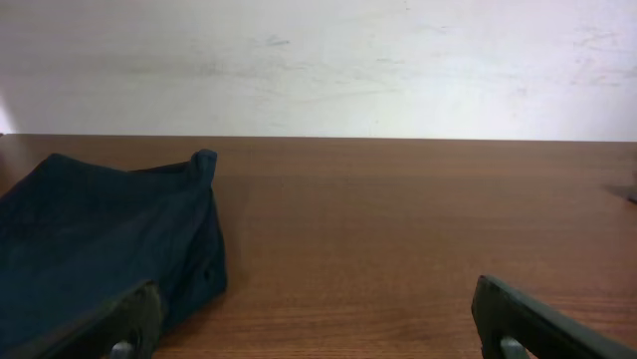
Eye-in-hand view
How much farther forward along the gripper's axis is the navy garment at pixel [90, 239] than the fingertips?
Around 155 millimeters forward.

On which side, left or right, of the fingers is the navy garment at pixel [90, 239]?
Left, no doubt.

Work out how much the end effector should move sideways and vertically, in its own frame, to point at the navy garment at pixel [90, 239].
Move 199 millimeters left and 96 millimeters down.

